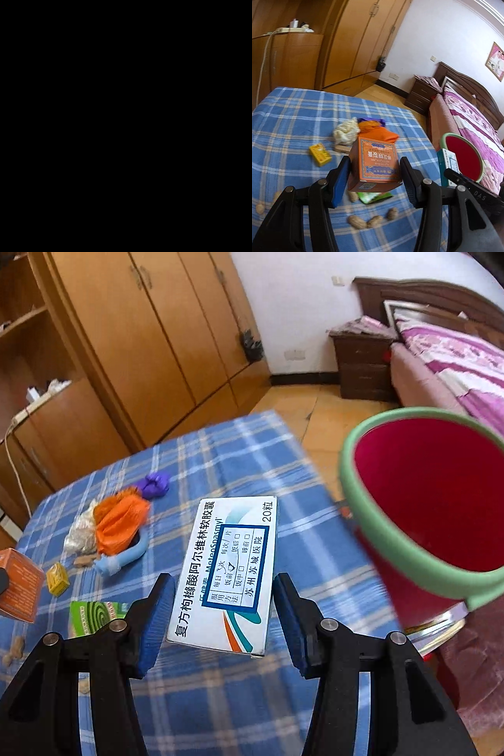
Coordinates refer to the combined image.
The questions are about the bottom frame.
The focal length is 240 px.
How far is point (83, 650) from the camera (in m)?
0.061
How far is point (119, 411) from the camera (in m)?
0.769
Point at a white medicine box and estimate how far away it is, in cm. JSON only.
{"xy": [232, 574], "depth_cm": 11.3}
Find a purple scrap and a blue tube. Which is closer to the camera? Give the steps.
Purple scrap: at (154, 485), depth ~ 28.9 cm
Blue tube: at (123, 560), depth ~ 21.6 cm
Depths: 21.6 < 28.9
Closer to the camera: blue tube
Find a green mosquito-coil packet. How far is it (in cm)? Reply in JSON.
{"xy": [96, 615], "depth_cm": 19.2}
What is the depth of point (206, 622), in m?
0.102
